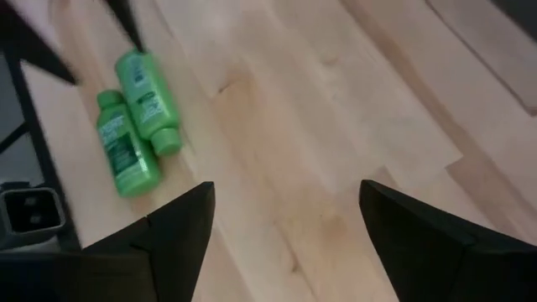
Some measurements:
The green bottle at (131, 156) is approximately 1.2 inches in width.
